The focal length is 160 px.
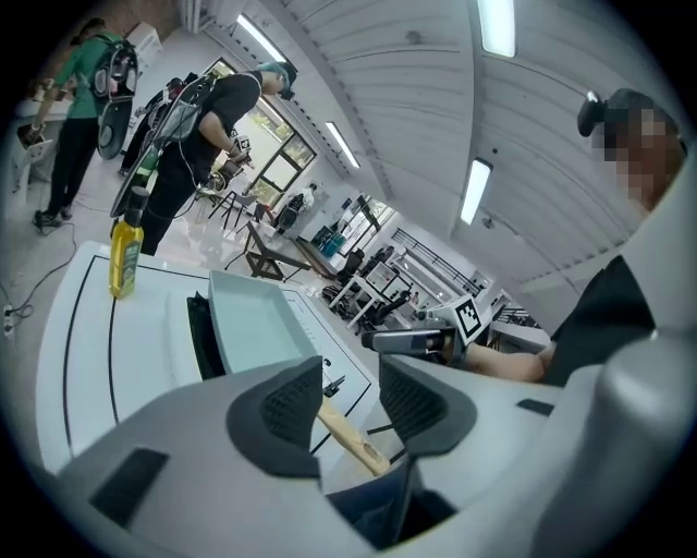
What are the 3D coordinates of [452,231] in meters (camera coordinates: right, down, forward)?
(2.161, -0.977, 3.040)

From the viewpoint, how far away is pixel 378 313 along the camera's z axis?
2788 millimetres

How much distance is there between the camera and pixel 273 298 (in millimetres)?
349

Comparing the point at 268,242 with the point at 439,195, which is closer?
the point at 268,242

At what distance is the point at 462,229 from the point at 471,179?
6.029ft

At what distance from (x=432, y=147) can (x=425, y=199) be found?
137.3 centimetres

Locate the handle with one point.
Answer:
[351, 437]

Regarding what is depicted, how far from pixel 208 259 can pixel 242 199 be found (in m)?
1.21

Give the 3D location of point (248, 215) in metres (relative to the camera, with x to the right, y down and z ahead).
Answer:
(-2.346, -1.474, 3.352)

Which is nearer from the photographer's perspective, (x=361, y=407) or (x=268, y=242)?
(x=361, y=407)

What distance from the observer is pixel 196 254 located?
1389 mm

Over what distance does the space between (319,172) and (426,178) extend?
273.3cm

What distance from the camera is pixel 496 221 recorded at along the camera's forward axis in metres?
1.75

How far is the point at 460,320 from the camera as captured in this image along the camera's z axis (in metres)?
0.22

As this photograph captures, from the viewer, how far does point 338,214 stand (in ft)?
14.52

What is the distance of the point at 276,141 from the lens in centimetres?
301.0

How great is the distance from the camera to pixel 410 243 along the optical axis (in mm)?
3999

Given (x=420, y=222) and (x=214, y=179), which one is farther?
(x=420, y=222)
